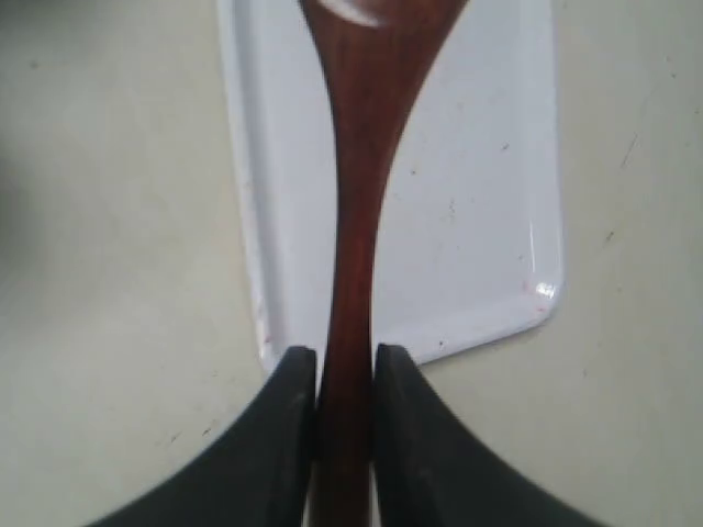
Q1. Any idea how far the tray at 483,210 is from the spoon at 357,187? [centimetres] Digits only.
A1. 22.1

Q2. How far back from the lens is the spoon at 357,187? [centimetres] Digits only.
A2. 9.5

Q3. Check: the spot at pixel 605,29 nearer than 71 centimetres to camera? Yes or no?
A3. Yes.

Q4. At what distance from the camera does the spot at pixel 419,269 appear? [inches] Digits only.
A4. 11.3

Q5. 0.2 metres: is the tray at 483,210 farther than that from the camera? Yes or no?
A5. Yes.

